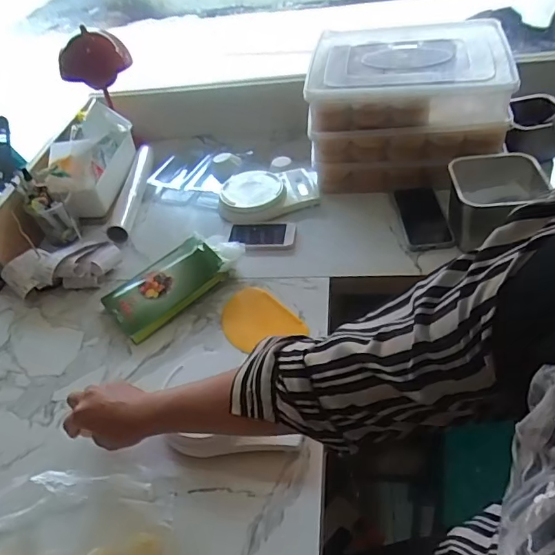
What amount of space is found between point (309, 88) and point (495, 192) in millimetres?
371

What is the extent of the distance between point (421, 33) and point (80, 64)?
2.287 feet

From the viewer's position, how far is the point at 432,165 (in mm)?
903

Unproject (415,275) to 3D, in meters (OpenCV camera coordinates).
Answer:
(0.223, -0.003, 0.786)

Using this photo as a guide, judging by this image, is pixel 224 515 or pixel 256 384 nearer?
pixel 256 384

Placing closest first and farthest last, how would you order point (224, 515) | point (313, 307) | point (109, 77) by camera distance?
point (224, 515), point (313, 307), point (109, 77)

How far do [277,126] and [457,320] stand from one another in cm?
97.8

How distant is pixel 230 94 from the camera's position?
109.9cm

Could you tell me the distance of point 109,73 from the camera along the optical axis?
1.016 m

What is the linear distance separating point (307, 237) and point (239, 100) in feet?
1.368

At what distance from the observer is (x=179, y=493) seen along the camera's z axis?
0.580 meters

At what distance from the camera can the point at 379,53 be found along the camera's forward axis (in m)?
0.944

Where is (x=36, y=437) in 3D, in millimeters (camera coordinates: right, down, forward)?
(-326, 217, 660)

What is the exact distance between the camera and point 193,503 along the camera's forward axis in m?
0.569

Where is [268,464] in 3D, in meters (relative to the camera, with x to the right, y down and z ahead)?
(-0.011, 0.224, 0.584)

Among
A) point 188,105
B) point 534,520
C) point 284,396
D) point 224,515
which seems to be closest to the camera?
point 534,520

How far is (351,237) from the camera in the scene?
0.927 meters

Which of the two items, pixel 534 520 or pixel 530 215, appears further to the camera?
pixel 530 215

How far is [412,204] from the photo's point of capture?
950mm

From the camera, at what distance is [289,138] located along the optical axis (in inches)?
46.96

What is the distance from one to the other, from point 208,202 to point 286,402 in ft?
2.096

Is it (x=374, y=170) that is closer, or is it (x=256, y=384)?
(x=256, y=384)

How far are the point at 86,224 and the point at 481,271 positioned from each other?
0.884 m
